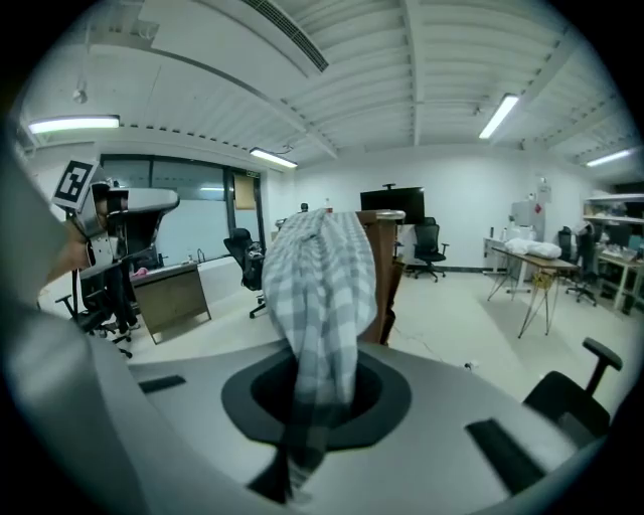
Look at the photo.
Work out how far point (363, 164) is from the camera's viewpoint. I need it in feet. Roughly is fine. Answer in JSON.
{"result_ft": 10}
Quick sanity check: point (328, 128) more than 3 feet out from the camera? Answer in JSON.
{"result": true}
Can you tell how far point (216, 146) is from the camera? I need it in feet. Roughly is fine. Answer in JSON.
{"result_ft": 7}
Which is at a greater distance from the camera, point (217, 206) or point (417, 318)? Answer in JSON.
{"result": "point (217, 206)"}
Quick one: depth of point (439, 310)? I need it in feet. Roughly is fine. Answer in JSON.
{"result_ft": 5}
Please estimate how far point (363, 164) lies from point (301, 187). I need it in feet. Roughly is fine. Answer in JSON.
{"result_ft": 6}
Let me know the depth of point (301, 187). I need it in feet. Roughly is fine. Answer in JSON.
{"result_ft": 13}
